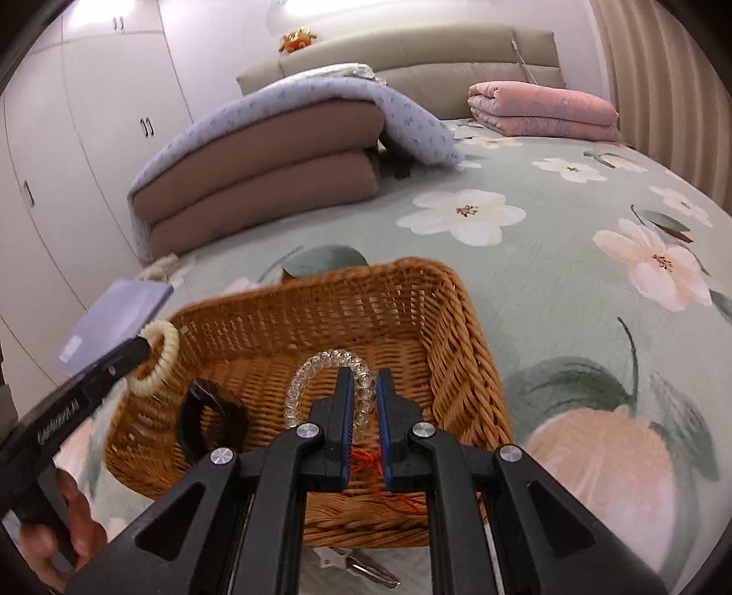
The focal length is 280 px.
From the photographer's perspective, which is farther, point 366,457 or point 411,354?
point 411,354

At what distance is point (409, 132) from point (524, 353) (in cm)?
47.4

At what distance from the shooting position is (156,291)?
43.0cm

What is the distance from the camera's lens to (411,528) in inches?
3.32

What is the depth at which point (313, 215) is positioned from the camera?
0.53 metres

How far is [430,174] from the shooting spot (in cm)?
57.3

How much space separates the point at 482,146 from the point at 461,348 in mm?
825

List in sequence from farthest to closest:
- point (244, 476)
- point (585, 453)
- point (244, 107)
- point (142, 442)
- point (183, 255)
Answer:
point (183, 255) → point (244, 107) → point (142, 442) → point (585, 453) → point (244, 476)

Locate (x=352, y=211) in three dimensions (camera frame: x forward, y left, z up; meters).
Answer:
(0.492, 0.022, 0.169)

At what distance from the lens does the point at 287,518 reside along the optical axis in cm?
4.7

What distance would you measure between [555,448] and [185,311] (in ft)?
1.14

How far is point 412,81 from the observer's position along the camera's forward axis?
1.12 m

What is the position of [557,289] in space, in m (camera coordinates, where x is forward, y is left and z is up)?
(0.236, -0.194, 0.016)

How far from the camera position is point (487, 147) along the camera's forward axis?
702 mm

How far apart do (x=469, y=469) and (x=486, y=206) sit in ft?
1.38

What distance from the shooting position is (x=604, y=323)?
18.9 centimetres

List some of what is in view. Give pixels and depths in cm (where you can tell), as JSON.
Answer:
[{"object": "lilac blanket", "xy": [293, 151], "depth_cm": 47.6}, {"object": "clear spiral hair tie", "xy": [313, 367]}, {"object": "metal clip", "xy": [366, 568]}, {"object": "basket", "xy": [457, 348], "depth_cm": 15.6}, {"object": "black hair tie", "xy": [208, 419]}, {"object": "folded pink quilt", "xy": [544, 110], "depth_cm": 70.1}]

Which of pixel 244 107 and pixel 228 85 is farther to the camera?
pixel 228 85
